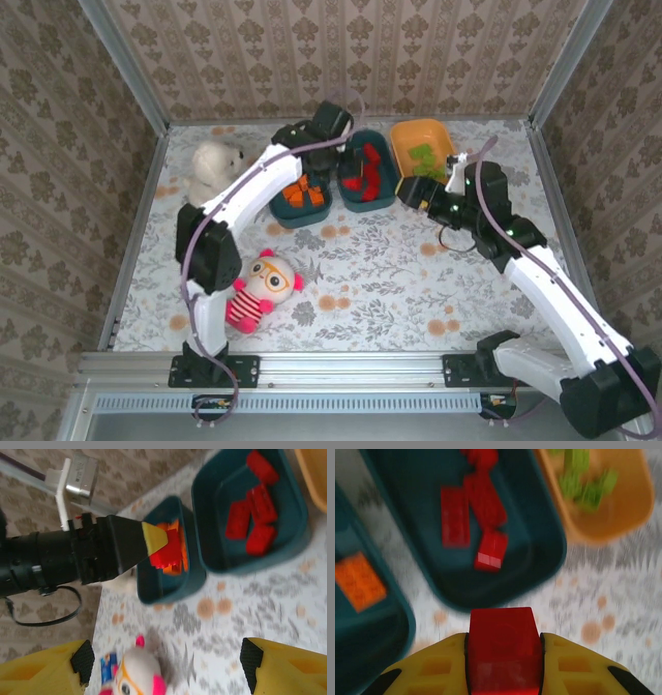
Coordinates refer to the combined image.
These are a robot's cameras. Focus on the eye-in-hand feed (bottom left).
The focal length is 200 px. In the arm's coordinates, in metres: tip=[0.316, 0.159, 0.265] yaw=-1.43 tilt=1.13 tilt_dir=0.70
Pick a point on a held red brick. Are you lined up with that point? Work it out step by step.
Held red brick: pixel (166, 554)
Spot straight below the gripper: (318, 655)
Error right in the picture: about -0.078 m
Error up in the picture: about 0.111 m
Picture right, in the arm's axes = (cos(yaw), sin(yaw)) = (cos(-1.43), sin(-1.43)) = (0.140, -0.990)
Picture up, in the arm's axes = (-sin(yaw), cos(yaw)) = (0.990, 0.140)
Move = error right * picture right + error up * picture up = -0.078 * (0.140, -0.990) + 0.111 * (0.990, 0.140) = (0.099, 0.093) m
New position = tip + move = (0.316, 0.159) + (0.099, 0.093) = (0.415, 0.252) m
Length of the move = sqrt(0.099^2 + 0.093^2) = 0.136 m
Lined up (within 0.02 m)? 0.136 >= 0.02, so no
